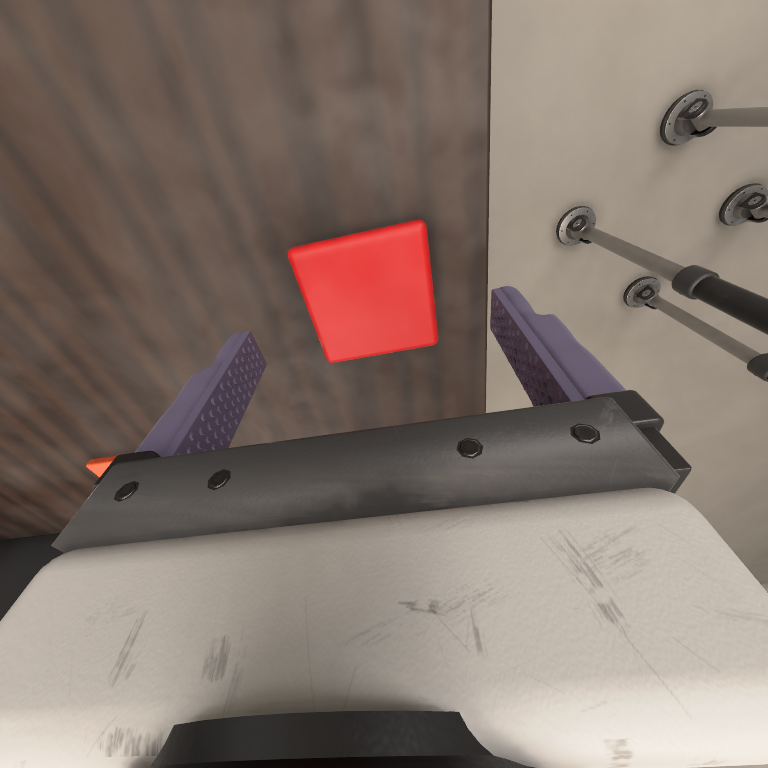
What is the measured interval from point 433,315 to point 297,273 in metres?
0.08

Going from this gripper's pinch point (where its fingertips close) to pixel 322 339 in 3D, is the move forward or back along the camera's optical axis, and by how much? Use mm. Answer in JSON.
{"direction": "forward", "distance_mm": 36}

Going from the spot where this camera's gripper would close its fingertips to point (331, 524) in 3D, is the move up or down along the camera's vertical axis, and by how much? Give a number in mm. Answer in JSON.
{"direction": "down", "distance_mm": 49}

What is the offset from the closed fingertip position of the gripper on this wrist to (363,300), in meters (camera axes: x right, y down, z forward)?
(-0.005, -0.019, 0.021)

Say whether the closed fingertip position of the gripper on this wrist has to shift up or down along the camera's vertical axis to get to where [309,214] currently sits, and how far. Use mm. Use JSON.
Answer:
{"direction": "up", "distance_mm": 55}

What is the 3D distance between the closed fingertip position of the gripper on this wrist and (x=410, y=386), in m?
0.08

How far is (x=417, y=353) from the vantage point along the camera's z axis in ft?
0.67

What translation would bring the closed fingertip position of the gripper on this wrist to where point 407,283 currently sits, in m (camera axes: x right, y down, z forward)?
(0.018, -0.026, 0.016)

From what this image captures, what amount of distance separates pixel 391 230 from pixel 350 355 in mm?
74

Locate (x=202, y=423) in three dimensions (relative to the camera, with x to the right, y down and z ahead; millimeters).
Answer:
(-61, 13, 107)

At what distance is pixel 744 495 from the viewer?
1742 mm

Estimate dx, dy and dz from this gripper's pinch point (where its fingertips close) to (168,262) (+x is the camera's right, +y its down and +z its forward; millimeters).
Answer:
(-105, -37, 15)

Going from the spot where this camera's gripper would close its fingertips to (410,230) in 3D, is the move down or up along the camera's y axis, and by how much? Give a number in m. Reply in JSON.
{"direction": "up", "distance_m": 0.046}

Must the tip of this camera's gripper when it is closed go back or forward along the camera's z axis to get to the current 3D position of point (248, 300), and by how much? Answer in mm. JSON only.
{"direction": "forward", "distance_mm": 29}

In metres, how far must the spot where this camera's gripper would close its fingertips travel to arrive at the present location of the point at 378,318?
0.03

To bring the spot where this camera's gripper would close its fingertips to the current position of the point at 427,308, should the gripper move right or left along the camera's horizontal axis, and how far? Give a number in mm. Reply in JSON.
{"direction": "right", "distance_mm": 30}

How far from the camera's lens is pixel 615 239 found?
71.8cm

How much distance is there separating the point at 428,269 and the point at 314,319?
67mm

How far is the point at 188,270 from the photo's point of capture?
6.62 inches

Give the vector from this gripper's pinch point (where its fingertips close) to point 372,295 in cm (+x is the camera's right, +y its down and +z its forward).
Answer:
(0.0, -2.1, 1.9)
